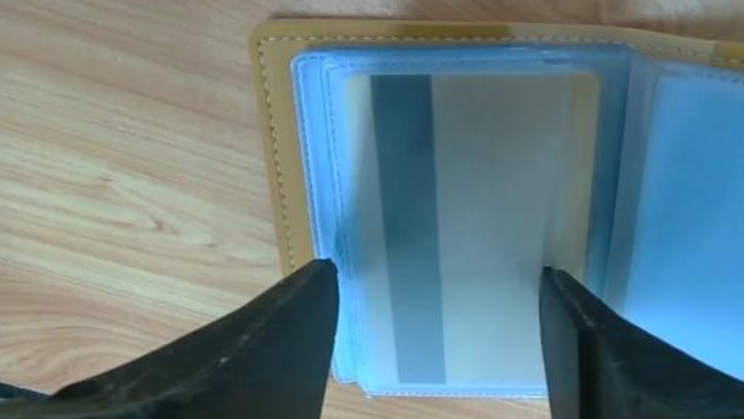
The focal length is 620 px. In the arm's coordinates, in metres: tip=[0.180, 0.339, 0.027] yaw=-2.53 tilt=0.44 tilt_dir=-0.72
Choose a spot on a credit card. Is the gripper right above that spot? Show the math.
Credit card: pixel (466, 222)
Spot straight below the gripper: (436, 274)
Offset right in the image ≈ 0.008 m
Offset up in the image ≈ 0.014 m
Image right, in the arm's axes = (cos(yaw), sin(yaw)) = (cos(-2.53), sin(-2.53)) = (-0.819, -0.574)
Image up, in the arm's axes = (-sin(yaw), cos(yaw)) = (0.574, -0.819)
Move = offset right * image right + offset up * image up = 0.008 * (-0.819, -0.574) + 0.014 * (0.574, -0.819) = (0.001, -0.016) m
New position = tip + move = (0.180, 0.339) + (0.001, -0.016) = (0.181, 0.323) m
Length of the move = sqrt(0.001^2 + (-0.016)^2) = 0.016 m
Lined up (within 0.02 m)? 0.016 < 0.02, so yes
